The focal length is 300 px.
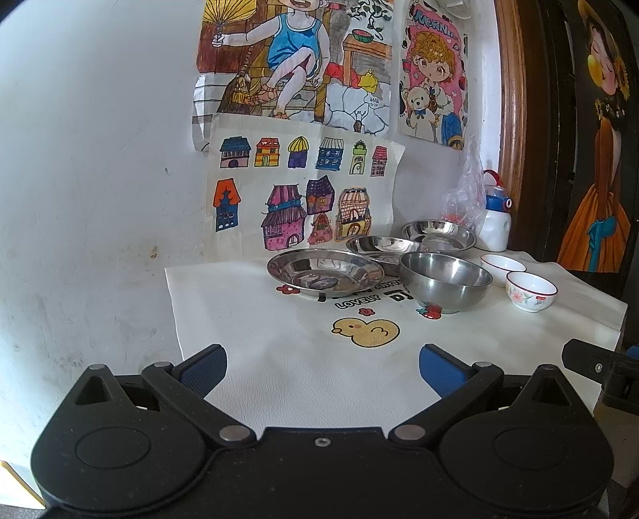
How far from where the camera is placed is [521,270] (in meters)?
0.446

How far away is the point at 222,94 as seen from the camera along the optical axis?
1.218ft

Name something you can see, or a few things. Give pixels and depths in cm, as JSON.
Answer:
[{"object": "yellow duck", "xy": [366, 331], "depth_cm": 31.0}, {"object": "white wall", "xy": [100, 160], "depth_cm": 31.5}, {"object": "white cloth", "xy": [320, 379], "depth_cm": 23.6}]

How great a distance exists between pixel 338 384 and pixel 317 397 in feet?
0.080

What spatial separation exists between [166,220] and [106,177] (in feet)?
0.392

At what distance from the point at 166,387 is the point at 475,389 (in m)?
0.089

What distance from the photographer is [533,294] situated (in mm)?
339

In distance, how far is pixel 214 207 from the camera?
1.424 ft

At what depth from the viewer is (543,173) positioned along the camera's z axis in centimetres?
70.4

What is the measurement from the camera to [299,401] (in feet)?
0.692

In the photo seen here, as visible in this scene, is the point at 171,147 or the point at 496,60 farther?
the point at 496,60

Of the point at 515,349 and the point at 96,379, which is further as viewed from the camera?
the point at 515,349

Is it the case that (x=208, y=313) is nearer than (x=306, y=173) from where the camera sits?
Yes

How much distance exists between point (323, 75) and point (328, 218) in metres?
0.268

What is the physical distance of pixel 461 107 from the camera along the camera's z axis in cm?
63.3

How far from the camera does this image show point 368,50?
455 mm

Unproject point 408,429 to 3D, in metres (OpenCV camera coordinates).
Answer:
(0.020, 0.035, 0.060)

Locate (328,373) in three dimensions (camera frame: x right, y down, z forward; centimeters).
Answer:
(0.6, 8.3, 24.4)
